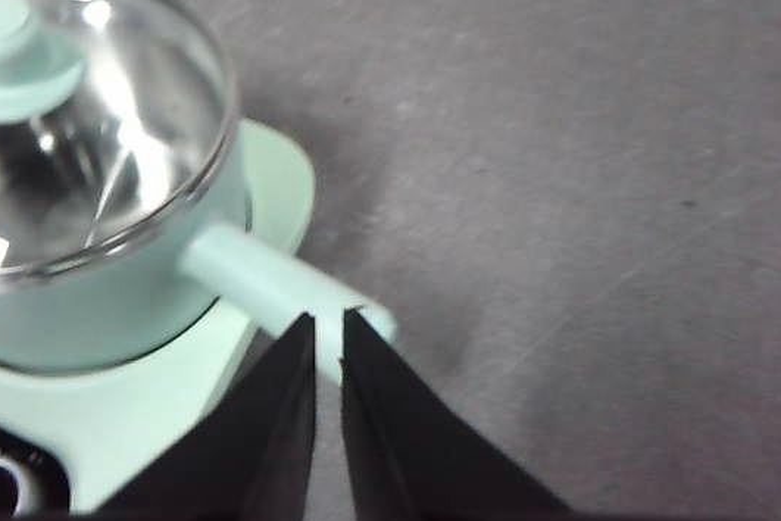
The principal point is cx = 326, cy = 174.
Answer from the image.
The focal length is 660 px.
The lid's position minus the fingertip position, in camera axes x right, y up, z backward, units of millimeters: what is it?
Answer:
(-125, 36, -188)
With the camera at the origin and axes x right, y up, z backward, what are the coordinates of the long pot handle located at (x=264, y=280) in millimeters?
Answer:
(-23, -39, -244)
